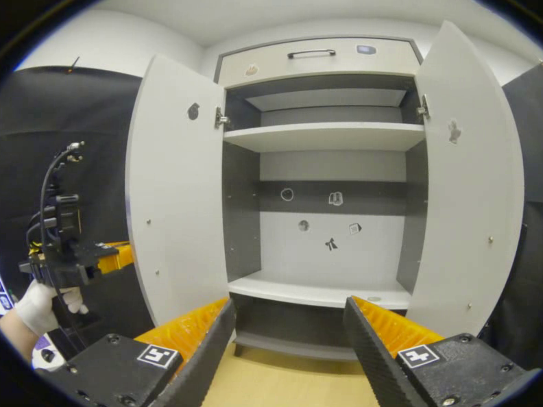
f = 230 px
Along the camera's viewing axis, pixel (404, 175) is 0.581 meters out.
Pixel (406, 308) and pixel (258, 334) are 0.465 meters apart.
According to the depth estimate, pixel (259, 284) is 0.598 meters from the camera.
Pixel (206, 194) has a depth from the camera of 0.485 meters.
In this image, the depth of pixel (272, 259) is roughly 0.762 meters.
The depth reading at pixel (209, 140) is 0.476 meters.
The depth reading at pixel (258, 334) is 0.591 meters.
